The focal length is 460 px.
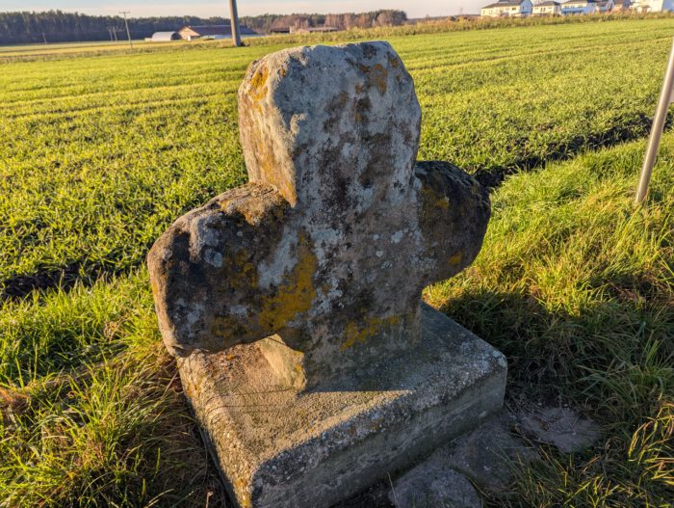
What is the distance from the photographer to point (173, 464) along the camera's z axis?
6.82ft

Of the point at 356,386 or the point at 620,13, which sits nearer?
the point at 356,386

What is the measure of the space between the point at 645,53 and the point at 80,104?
57.1ft

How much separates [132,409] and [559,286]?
2572 mm

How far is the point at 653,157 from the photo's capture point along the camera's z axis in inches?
146

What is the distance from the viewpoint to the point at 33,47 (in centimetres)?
5675

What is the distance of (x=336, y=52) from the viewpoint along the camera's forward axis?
1.58 meters

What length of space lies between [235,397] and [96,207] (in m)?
3.74

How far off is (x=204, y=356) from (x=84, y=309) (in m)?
1.20

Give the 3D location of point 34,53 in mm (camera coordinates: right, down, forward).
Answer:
(-25053, -16569, 38250)

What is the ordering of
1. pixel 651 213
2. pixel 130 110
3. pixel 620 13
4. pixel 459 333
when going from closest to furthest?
pixel 459 333 → pixel 651 213 → pixel 130 110 → pixel 620 13

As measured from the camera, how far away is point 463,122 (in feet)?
25.6

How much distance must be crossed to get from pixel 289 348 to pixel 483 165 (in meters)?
4.67

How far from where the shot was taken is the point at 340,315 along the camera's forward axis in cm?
197

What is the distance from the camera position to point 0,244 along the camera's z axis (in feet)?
13.9

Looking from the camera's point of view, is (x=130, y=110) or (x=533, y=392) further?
(x=130, y=110)

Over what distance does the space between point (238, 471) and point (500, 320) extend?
1.85 metres

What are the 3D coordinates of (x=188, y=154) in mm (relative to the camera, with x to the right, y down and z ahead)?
(-2178, -1452, 6770)

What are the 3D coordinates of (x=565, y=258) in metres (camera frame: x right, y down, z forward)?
(1.56, 0.03, 3.16)

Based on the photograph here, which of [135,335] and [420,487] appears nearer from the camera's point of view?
[420,487]

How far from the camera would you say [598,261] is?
3.19m

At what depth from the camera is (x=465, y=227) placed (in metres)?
2.09

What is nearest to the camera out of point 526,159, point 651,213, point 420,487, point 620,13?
point 420,487
